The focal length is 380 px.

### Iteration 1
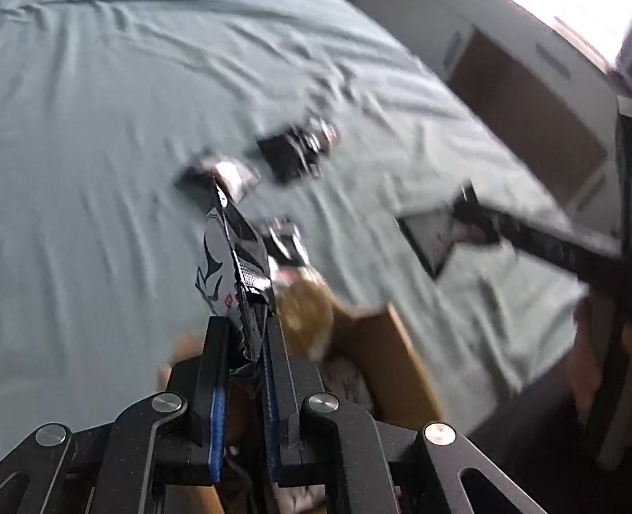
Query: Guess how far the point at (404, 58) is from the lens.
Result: Roughly 73.4 cm
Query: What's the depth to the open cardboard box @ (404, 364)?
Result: Roughly 27.5 cm
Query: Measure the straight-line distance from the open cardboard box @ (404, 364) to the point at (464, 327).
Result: Roughly 15.0 cm
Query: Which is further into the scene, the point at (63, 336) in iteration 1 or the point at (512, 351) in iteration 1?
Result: The point at (512, 351) in iteration 1

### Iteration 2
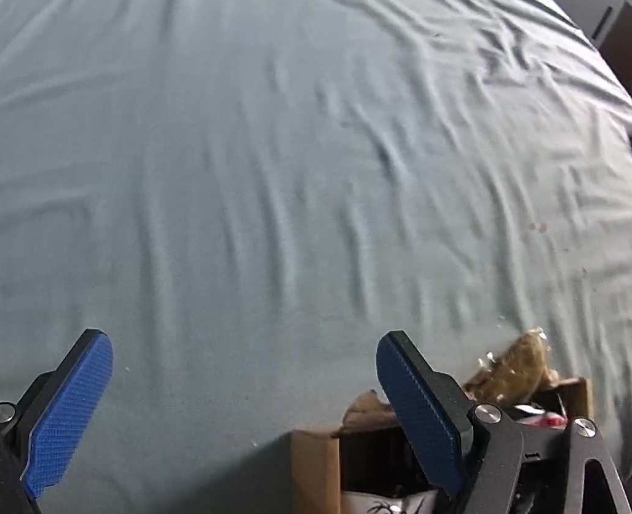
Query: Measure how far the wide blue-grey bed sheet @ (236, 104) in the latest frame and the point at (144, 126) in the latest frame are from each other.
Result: Roughly 7.8 cm
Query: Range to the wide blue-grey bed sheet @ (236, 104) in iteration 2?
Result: Roughly 28.9 cm
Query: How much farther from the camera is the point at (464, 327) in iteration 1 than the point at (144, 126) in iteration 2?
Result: 12.3 cm
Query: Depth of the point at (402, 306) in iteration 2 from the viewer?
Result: Roughly 24.7 cm
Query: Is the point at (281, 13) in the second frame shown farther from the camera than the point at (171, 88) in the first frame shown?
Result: No
